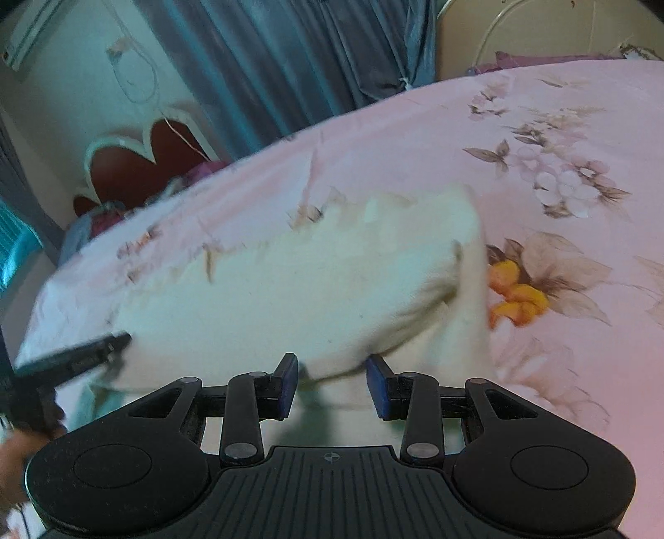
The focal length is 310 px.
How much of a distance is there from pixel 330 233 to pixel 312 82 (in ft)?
4.465

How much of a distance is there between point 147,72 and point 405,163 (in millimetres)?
1775

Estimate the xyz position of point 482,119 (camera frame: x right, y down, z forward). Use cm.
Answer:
(17.9, -20.0, 29.8)

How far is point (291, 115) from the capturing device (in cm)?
138.6

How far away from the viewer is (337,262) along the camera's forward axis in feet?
0.751

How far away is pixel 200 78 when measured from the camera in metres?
1.205

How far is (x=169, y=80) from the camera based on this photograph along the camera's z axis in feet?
4.064

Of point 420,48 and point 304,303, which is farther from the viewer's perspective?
point 420,48

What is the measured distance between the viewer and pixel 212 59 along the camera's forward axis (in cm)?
111.6

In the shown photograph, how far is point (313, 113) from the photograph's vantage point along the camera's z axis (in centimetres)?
138.0

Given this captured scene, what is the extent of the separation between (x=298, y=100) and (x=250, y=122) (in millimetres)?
267

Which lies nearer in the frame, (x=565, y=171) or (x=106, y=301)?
(x=565, y=171)

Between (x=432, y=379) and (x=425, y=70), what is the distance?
151.9cm

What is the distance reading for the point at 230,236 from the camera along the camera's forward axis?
0.349 meters

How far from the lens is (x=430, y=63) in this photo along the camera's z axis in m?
1.095

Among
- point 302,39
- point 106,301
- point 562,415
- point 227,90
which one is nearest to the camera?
point 562,415

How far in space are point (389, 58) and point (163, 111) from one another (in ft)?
4.101

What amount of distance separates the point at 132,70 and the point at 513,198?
1979mm

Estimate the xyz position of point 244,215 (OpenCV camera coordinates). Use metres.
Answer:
(-0.108, -0.087, 0.363)

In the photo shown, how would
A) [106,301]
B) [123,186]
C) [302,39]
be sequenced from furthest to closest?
[123,186] > [302,39] > [106,301]

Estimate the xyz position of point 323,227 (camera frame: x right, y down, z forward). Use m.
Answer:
(-0.008, -0.053, 0.270)

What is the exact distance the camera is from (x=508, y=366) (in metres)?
0.139
